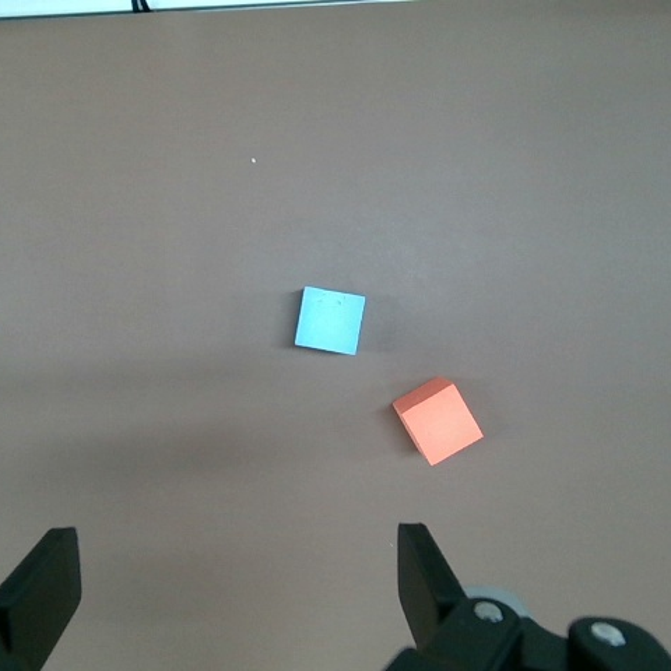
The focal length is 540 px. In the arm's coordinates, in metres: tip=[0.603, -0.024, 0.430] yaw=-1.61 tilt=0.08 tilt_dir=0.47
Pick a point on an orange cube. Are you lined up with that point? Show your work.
Orange cube: pixel (434, 413)
Spot straight below the gripper: (277, 375)
Error right in the image: about 0.157 m
Error up in the image: about -0.033 m
Image right, in the arm's axes = (cos(yaw), sin(yaw)) = (cos(-1.61), sin(-1.61)) = (-0.039, -0.999)
Image up, in the arm's axes = (-sin(yaw), cos(yaw)) = (0.999, -0.039)
Move = error right * image right + error up * image up = 0.157 * (-0.039, -0.999) + (-0.033) * (0.999, -0.039) = (-0.039, -0.156) m
New position = tip + move = (0.603, -0.024) + (-0.039, -0.156) = (0.564, -0.180) m
Length of the move = sqrt((-0.039)^2 + (-0.156)^2) = 0.161 m
Lined up (within 0.02 m)? 0.161 >= 0.02, so no
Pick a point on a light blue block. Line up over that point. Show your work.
Light blue block: pixel (332, 315)
Spot straight below the gripper: (277, 375)
Error right in the image: about 0.056 m
Error up in the image: about 0.065 m
Image right, in the arm's axes = (cos(yaw), sin(yaw)) = (cos(-1.61), sin(-1.61)) = (-0.039, -0.999)
Image up, in the arm's axes = (-sin(yaw), cos(yaw)) = (0.999, -0.039)
Move = error right * image right + error up * image up = 0.056 * (-0.039, -0.999) + 0.065 * (0.999, -0.039) = (0.063, -0.058) m
New position = tip + move = (0.603, -0.024) + (0.063, -0.058) = (0.666, -0.082) m
Length of the move = sqrt(0.063^2 + (-0.058)^2) = 0.086 m
Lined up already (within 0.02 m)? 0.086 >= 0.02, so no
